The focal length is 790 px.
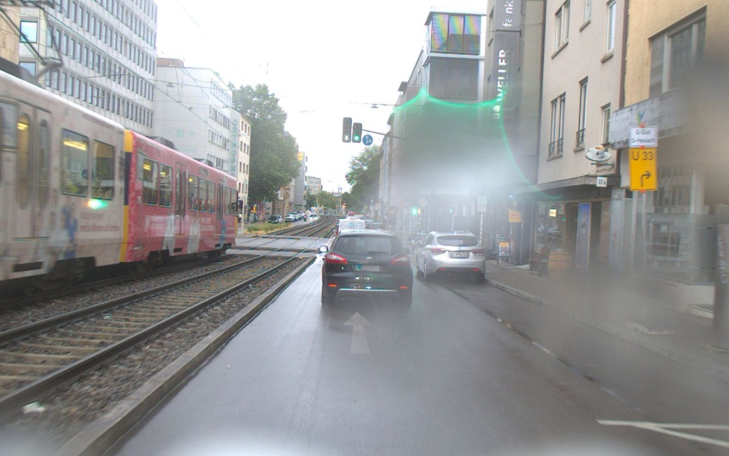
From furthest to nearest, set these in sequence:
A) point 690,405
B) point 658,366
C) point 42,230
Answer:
1. point 42,230
2. point 658,366
3. point 690,405

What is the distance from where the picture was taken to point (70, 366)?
8.88 metres

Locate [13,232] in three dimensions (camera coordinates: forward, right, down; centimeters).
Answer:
(1200, -529, 7)

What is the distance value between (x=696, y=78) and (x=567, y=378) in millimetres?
9104

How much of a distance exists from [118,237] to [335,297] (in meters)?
5.67

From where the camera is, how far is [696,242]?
16086 mm

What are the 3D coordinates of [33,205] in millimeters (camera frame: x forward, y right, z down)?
(12714, -5279, -345)

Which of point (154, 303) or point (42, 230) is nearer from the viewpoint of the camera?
point (42, 230)

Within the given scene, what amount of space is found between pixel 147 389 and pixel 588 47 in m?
19.3

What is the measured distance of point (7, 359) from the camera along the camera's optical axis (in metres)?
9.01

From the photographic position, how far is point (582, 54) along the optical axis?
23.8 metres

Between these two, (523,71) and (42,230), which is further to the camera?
(523,71)

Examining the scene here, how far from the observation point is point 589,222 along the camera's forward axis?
21290 mm

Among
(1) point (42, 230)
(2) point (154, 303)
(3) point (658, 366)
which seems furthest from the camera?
(2) point (154, 303)

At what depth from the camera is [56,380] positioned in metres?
7.18

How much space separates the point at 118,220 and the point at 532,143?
17.6 metres

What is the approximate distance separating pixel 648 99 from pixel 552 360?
9.67m

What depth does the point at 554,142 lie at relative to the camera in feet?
92.2

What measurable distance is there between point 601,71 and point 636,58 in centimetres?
308

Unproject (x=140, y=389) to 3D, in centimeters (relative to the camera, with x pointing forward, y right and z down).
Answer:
(690, -194, 133)

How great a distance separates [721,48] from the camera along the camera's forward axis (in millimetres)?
14010

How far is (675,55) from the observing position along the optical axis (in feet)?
55.2

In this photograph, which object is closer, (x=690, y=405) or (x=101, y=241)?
(x=690, y=405)
